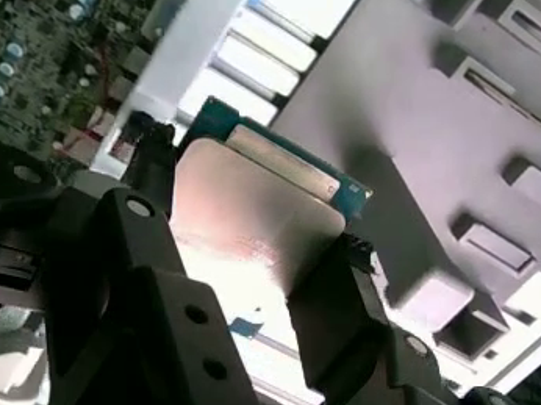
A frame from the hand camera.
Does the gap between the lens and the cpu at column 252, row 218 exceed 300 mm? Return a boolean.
false
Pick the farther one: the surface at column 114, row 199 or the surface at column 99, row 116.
the surface at column 99, row 116
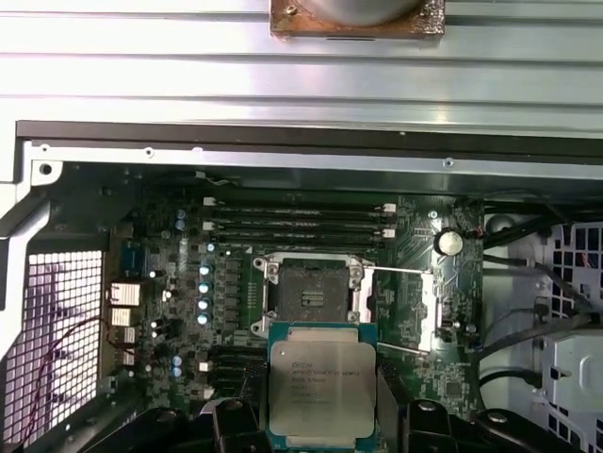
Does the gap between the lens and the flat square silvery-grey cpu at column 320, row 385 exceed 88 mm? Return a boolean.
true
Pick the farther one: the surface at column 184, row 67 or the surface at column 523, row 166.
the surface at column 184, row 67
